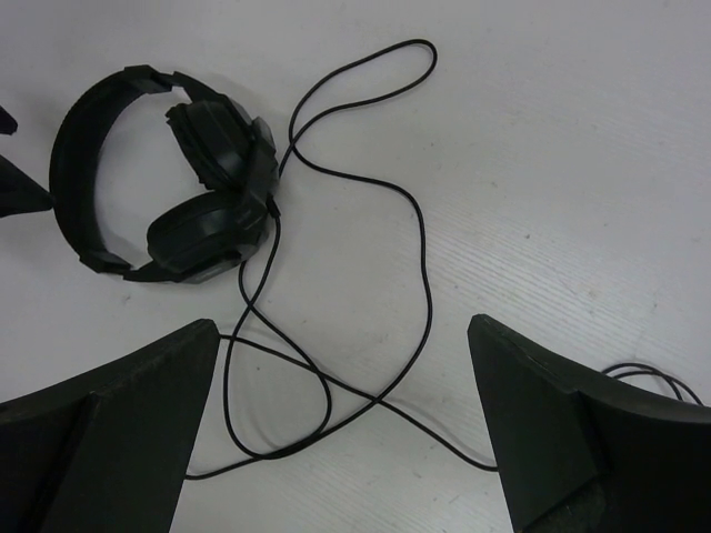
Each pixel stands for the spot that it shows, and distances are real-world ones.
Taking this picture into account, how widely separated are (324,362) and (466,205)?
162 millimetres

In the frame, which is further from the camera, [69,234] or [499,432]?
[69,234]

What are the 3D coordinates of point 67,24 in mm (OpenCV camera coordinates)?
(-275, -232, 411)

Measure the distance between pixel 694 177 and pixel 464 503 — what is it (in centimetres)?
28.7

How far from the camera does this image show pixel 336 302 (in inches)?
13.51

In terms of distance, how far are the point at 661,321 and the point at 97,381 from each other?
343 millimetres

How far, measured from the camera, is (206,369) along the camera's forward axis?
13.9 cm

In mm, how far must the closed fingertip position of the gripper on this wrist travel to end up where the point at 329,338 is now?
195

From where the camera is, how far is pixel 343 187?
1.156 feet

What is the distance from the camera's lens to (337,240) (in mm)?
348

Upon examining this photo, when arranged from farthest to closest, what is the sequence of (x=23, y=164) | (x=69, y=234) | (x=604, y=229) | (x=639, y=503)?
(x=23, y=164), (x=69, y=234), (x=604, y=229), (x=639, y=503)

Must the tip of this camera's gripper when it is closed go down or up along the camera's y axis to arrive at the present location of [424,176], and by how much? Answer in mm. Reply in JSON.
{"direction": "up", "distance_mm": 92}

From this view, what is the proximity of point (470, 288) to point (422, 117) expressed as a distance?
5.53 inches

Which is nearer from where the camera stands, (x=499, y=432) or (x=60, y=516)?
(x=60, y=516)

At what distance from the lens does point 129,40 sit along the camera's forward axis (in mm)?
399

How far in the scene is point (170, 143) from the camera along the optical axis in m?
0.380

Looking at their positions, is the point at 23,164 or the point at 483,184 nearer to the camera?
the point at 483,184

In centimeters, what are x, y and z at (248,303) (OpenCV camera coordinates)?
(-8.7, 2.7, 34.9)

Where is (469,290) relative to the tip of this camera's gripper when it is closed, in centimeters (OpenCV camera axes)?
(8.9, -0.4, 17.9)

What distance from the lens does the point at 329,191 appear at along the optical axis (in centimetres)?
35.4

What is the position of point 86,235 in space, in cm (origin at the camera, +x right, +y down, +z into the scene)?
(-22.9, -2.9, 36.7)

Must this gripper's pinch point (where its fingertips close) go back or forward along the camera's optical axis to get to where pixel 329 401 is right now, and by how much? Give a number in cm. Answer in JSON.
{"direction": "forward", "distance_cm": 18.4}

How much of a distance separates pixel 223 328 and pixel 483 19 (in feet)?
1.067

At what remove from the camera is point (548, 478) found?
8.9 centimetres

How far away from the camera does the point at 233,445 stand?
13.51 inches

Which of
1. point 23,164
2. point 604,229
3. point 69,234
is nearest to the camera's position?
point 604,229

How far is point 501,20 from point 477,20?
0.063ft
